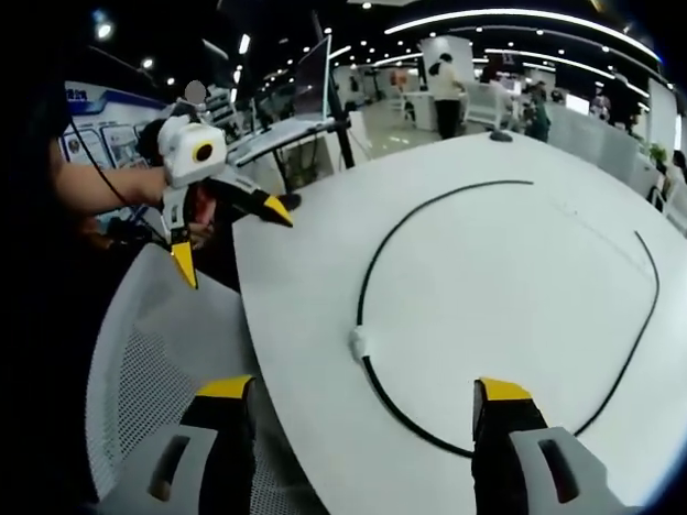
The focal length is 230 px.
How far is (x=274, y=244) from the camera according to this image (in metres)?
0.411

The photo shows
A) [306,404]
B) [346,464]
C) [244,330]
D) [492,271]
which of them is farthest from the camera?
[244,330]

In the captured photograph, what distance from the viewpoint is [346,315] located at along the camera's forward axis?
0.261 meters

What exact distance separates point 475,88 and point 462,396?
9.898 feet

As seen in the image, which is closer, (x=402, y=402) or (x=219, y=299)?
(x=402, y=402)

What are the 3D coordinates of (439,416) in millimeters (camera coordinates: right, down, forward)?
(81, 135, 152)

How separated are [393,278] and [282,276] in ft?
0.532

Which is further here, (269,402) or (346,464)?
(269,402)

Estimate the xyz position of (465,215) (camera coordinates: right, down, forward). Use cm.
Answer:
(20.5, -7.4, 35.3)

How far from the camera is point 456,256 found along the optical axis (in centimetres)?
28.8

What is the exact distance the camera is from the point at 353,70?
13.600 ft

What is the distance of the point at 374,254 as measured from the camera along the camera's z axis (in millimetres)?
323

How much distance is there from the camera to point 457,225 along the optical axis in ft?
1.107

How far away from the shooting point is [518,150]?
22.63 inches

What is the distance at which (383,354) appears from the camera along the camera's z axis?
213 mm

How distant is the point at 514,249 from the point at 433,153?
17.88 inches

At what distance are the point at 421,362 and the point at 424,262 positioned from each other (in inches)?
5.49

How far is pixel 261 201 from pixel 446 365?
28.2 cm

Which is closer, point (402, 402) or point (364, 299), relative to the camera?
point (402, 402)

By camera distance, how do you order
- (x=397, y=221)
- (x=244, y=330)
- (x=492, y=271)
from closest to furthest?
1. (x=492, y=271)
2. (x=244, y=330)
3. (x=397, y=221)

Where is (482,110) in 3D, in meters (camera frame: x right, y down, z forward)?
(1.558, -1.724, 1.927)

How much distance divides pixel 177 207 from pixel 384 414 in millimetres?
278

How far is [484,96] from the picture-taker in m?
1.792
